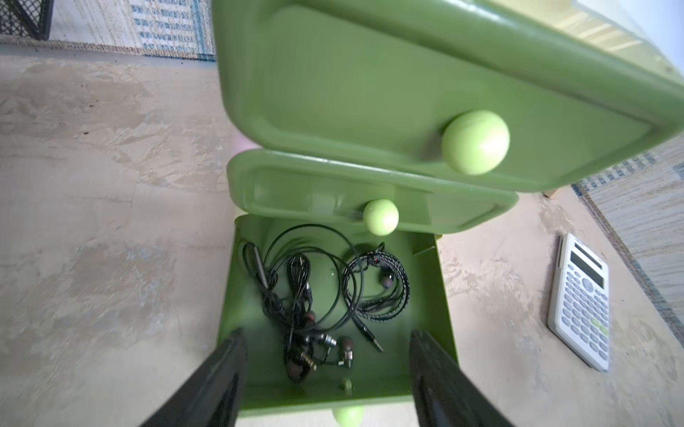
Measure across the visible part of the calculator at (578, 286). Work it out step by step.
Actual span ≈ 16.8 cm
Edges: (578, 355), (579, 240)
Span in the image = √((579 − 578)² + (355 − 240)²) = 115 px
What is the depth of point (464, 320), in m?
0.275
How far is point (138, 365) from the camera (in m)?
0.179
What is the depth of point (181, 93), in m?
0.295
